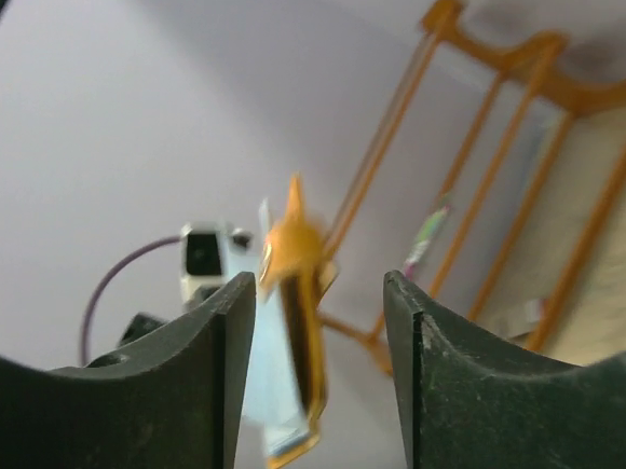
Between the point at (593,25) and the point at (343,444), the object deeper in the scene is the point at (343,444).
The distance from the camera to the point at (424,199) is 74.3 centimetres.
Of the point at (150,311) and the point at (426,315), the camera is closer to the point at (426,315).
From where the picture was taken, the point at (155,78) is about 69.5 centimetres away.
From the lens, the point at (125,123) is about 68.5 centimetres away.
